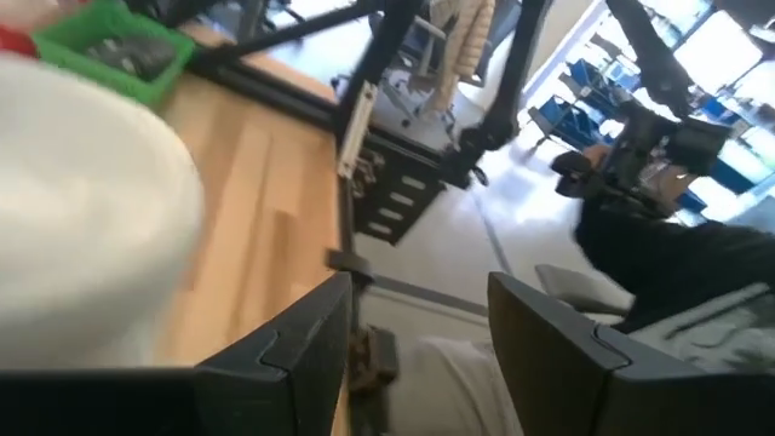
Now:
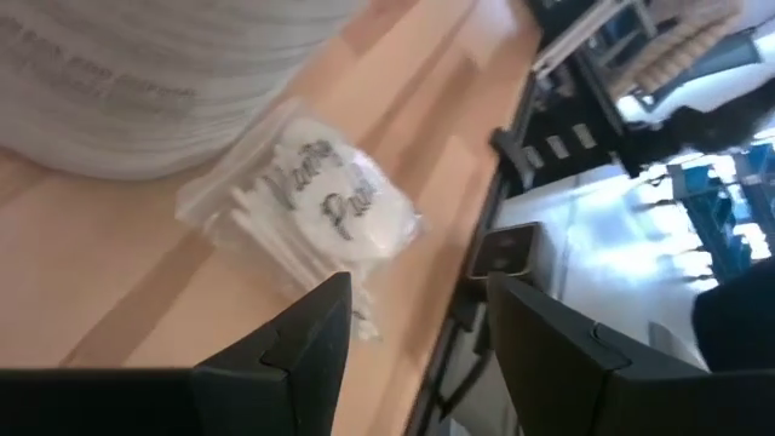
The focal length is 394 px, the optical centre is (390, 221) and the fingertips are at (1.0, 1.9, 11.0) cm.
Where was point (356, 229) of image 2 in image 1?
out of view
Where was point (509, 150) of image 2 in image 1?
[347, 264]
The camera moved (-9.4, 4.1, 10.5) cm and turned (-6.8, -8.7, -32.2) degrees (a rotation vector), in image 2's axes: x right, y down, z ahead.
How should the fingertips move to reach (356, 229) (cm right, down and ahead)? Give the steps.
Same point in image 1: out of view, so can't triangulate
Depth by eye: about 16.8 cm
Right of the camera = (x - centre x) * depth / focal length = (356 - 390) * 16.8 / 394 = -1.4 cm
Down from the camera = (y - centre y) * depth / focal length = (229 - 221) * 16.8 / 394 = 0.3 cm
Offset = (right, down, depth) - fingertips = (-1.4, 0.3, 16.8) - (1.0, 1.9, 11.0) = (-2.4, -1.6, 5.8) cm
Is that point where the fingertips would close? no
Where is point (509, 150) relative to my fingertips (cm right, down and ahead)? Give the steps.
Same point in image 1: (347, 264)
Lens distortion: small
Corrected for the turn = (347, 264) rotated by (6.8, 8.7, 32.2) degrees = (401, 206)
Shift in x = 401 - 509 = -108 px
Pixels from centre = 401 - 390 = 11 px
Depth = (focal length * move right - pixels from centre * move ahead) / shift = (394 * (-9.4) - 11 * 10.5) / (-108) = (-3703.6 - 115.5) / (-108) = -3819.1 / (-108) = 35.4 cm
Right of the camera = (x - centre x) * depth / focal length = (509 - 390) * 35.4 / 394 = 10.7 cm
Down from the camera = (y - centre y) * depth / focal length = (150 - 221) * 35.4 / 394 = -6.4 cm
Offset = (right, down, depth) - fingertips = (10.7, -6.4, 35.4) - (1.0, 1.9, 11.0) = (9.7, -8.3, 24.4) cm
Is that point where the fingertips would close? no
